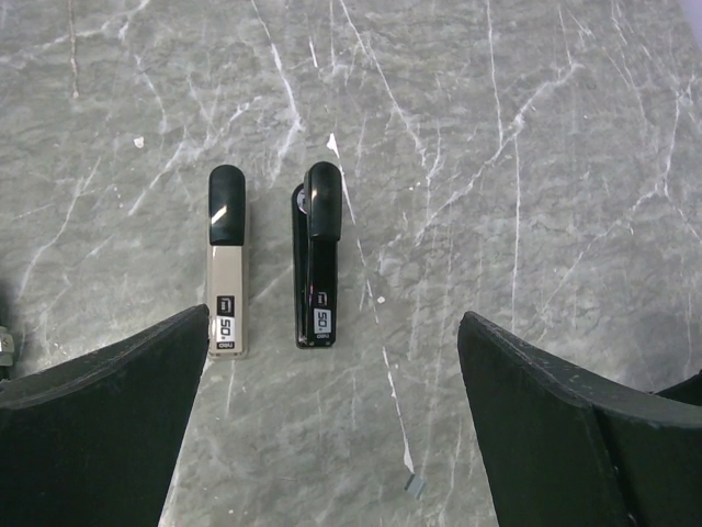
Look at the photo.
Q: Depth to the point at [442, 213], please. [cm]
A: 44.0 cm.
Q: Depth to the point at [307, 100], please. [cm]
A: 43.3 cm.
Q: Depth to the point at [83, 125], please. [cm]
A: 36.9 cm.
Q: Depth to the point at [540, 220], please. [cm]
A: 47.0 cm.
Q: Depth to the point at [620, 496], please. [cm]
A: 6.3 cm.
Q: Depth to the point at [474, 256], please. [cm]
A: 43.6 cm.
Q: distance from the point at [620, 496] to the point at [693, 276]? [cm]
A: 58.2 cm.
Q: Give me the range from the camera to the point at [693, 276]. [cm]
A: 50.9 cm.
